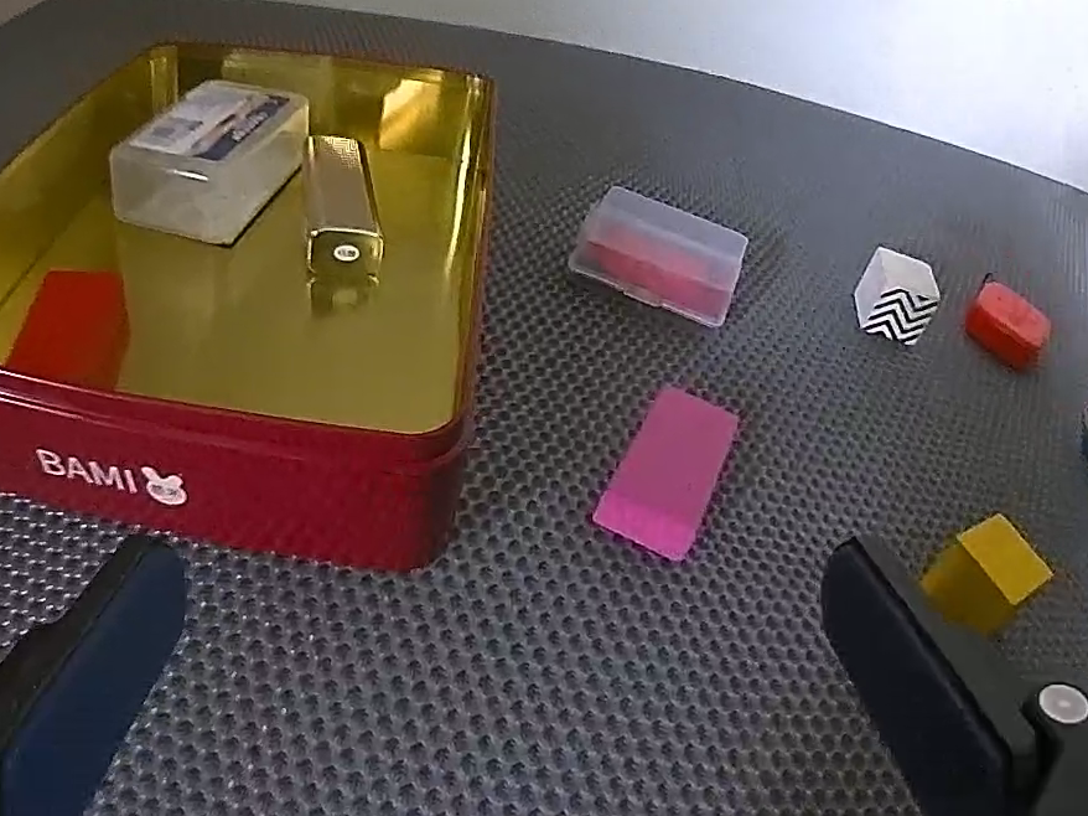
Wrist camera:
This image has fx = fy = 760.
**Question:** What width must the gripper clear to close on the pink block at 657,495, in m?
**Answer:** 0.030 m

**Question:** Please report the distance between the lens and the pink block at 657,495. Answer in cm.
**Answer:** 22.2 cm

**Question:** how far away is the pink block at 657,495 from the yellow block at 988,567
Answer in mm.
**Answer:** 110 mm

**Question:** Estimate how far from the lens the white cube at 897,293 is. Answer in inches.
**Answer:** 12.2 in

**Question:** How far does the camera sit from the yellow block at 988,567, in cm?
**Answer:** 18.9 cm

